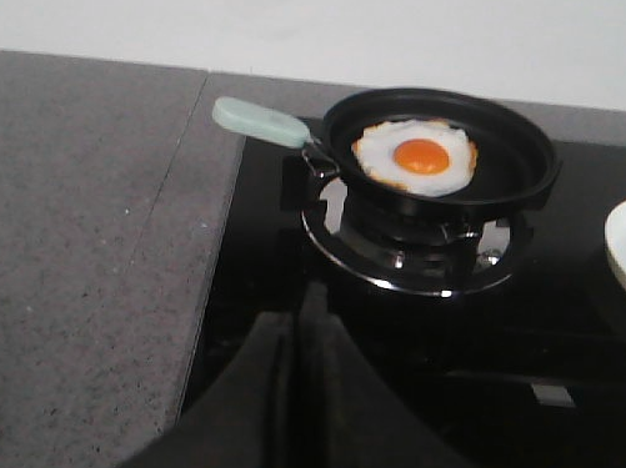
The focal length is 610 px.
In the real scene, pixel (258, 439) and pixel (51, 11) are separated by 71.3cm, point to point.
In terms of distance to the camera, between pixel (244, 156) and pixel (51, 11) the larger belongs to pixel (51, 11).
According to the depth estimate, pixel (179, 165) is 53.8cm from the camera.
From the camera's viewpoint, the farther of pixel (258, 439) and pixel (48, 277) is pixel (48, 277).
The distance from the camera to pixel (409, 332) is 39.9cm.
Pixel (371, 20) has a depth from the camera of 66.7cm.
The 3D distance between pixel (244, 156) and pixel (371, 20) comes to 23.6cm.
